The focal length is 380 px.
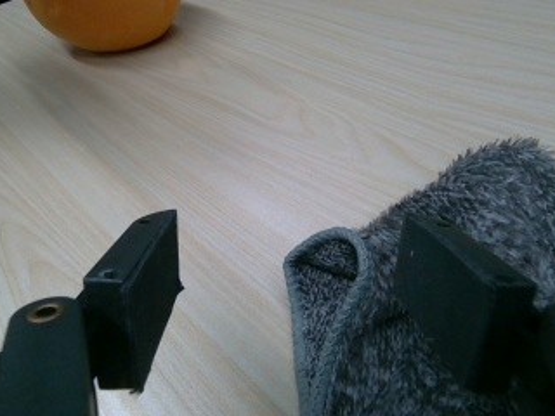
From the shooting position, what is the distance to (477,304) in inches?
2.75

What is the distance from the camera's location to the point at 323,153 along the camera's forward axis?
22.3 cm

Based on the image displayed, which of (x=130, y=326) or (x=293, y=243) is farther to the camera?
(x=293, y=243)

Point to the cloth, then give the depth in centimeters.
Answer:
(489, 200), 13.9 centimeters

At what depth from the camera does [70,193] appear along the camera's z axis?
0.215 m

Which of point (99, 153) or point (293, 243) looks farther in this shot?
point (99, 153)

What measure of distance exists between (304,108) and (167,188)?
0.349 ft

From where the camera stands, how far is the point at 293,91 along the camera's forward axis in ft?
0.881

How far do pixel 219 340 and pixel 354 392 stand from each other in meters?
0.055

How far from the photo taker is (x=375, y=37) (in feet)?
1.022

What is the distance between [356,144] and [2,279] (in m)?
0.202

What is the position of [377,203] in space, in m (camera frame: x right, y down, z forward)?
(0.050, -0.002, 0.194)

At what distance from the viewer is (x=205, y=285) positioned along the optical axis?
16.9cm

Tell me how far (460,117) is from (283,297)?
16.0 cm

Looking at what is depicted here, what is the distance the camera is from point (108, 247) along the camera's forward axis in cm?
18.7

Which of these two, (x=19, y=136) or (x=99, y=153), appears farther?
(x=19, y=136)

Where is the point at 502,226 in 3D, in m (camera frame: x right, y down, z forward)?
(0.075, 0.006, 0.131)

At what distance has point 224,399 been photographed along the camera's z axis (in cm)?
13.7
